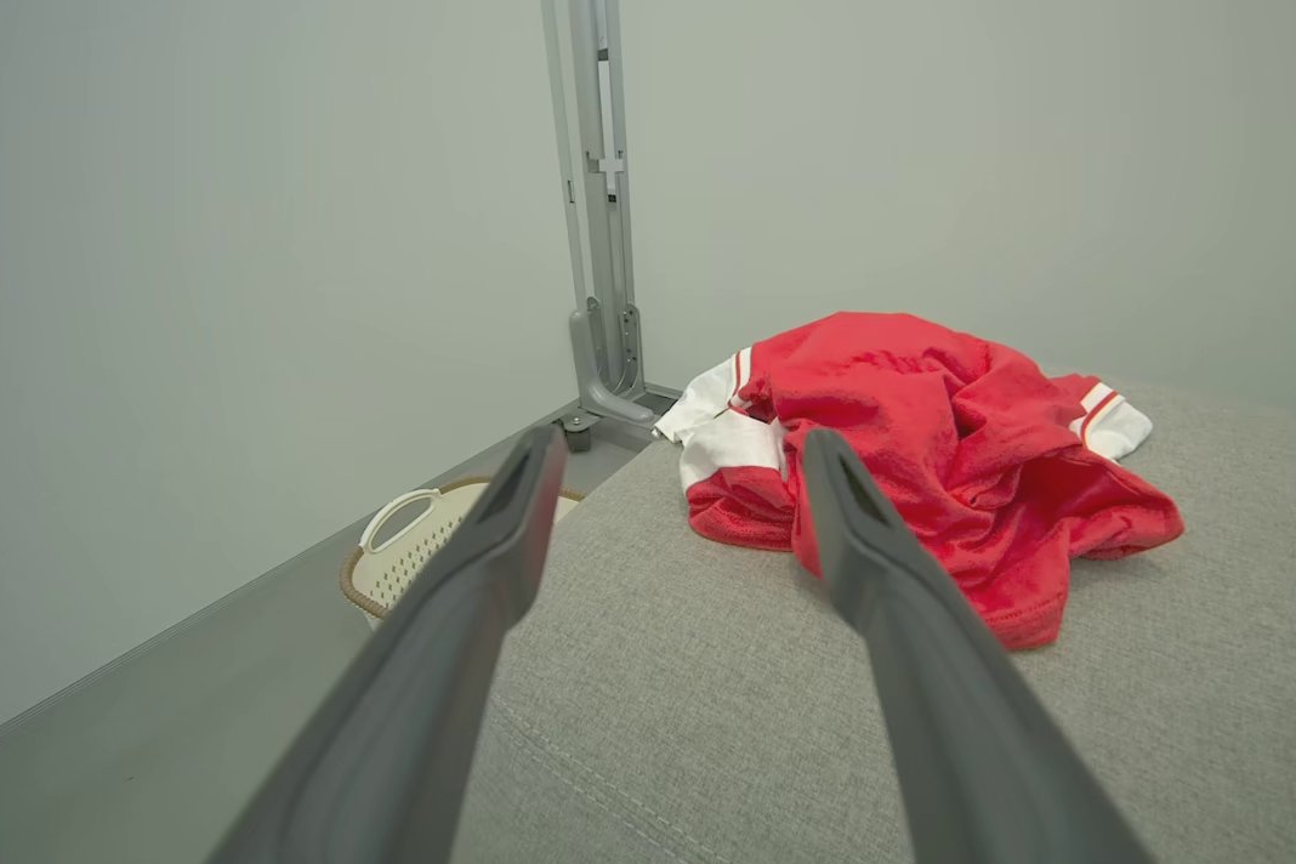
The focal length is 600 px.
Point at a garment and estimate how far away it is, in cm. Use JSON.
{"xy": [932, 448], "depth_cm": 27.5}
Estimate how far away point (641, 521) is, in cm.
36.1
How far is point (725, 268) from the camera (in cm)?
100.1
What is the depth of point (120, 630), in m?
0.649
